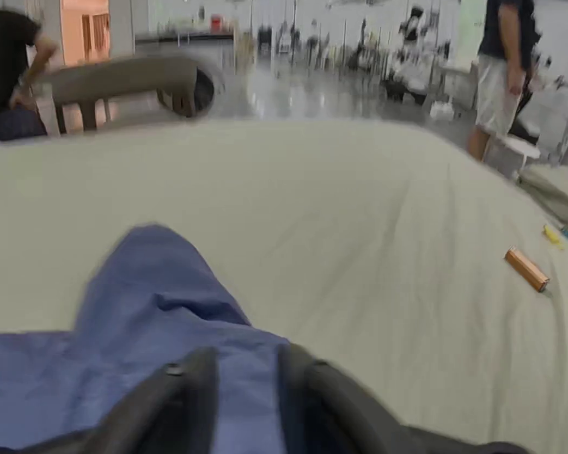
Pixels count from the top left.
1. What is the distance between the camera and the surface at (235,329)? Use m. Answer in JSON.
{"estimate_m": 0.23}
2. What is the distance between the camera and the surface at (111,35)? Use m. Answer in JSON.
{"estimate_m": 4.86}
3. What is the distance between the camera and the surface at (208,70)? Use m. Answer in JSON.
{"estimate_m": 1.60}
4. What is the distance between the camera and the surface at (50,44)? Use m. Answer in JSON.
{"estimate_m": 0.87}
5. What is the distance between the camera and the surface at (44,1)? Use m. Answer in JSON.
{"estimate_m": 3.88}
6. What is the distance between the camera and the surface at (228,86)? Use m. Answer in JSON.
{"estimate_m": 1.69}
